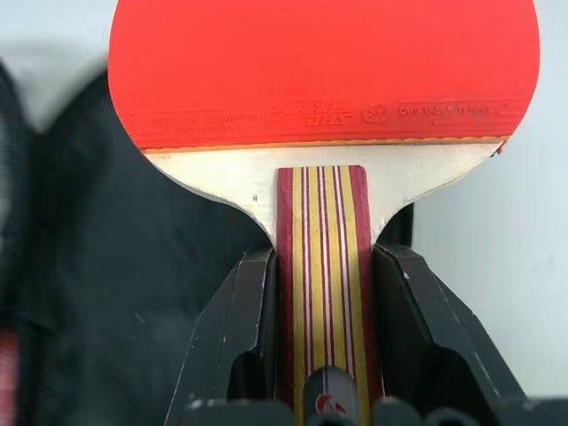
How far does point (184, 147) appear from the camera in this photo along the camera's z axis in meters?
0.108

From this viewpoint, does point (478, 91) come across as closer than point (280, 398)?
No

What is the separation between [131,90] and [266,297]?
0.082m

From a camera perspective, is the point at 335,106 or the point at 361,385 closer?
the point at 361,385

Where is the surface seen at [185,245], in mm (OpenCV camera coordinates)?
(-43, 15, 160)

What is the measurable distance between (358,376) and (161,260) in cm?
10.9

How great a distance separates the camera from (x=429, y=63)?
10.7 centimetres

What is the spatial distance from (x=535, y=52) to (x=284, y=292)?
4.20 inches

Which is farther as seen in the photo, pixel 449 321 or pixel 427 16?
pixel 427 16

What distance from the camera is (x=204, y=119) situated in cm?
10.8

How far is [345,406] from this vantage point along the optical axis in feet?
0.235

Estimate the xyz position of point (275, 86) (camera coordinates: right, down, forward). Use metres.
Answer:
(-0.001, -0.039, 0.108)

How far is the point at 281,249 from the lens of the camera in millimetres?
91

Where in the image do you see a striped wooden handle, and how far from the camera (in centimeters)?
[319, 267], 8.6 centimeters

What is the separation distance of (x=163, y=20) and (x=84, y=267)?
0.112 meters

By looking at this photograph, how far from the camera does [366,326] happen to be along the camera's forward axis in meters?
0.081

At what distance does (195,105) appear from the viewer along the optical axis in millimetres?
109

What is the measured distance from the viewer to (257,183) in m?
0.104
